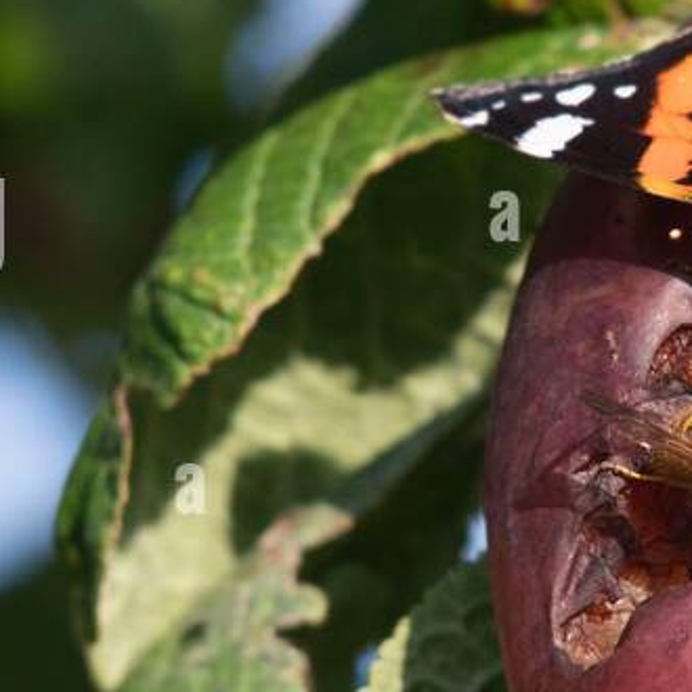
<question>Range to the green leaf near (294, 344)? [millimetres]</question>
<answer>Approx. 300 mm.</answer>
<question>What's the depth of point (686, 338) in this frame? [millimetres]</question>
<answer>Approx. 246 mm.</answer>
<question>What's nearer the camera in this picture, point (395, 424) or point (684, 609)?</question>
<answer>Point (684, 609).</answer>
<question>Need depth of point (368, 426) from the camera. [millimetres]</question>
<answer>Approx. 299 mm.</answer>
